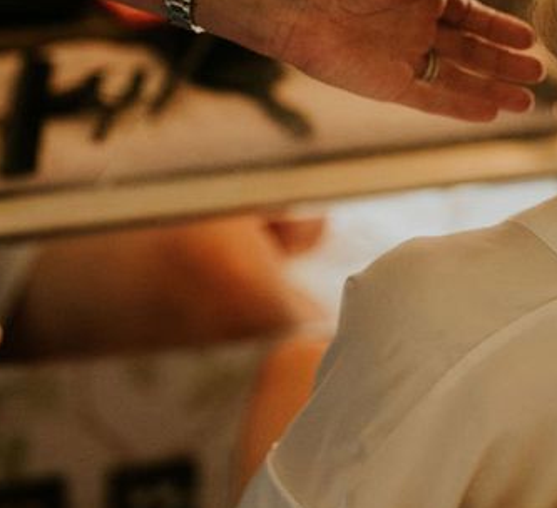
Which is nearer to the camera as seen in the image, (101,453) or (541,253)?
(541,253)

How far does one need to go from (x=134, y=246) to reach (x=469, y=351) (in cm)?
119

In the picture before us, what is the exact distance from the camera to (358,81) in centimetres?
117

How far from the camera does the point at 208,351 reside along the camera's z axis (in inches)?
72.9

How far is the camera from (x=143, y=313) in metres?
1.89

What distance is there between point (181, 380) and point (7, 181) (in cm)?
47

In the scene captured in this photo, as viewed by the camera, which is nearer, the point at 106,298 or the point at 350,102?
the point at 350,102

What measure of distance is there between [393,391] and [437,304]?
52 mm

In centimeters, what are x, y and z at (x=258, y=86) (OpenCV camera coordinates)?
(-2, -17, 164)

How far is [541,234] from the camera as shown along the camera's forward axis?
858mm

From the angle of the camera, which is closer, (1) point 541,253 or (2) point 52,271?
(1) point 541,253

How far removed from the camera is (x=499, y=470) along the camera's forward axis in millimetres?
830

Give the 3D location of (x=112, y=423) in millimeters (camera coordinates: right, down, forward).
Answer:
(-192, 197, 1850)

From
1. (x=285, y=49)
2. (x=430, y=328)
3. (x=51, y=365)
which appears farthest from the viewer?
(x=51, y=365)

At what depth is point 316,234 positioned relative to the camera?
2043 mm

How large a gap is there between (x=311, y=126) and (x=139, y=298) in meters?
0.43

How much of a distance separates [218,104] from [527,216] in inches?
30.1

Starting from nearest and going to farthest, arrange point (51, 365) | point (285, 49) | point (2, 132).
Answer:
1. point (285, 49)
2. point (2, 132)
3. point (51, 365)

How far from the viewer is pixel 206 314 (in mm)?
1908

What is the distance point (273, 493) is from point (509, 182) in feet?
2.28

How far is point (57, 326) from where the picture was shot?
1860mm

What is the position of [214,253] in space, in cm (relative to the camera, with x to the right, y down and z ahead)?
(-8, 0, 199)

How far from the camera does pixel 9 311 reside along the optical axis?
6.10ft
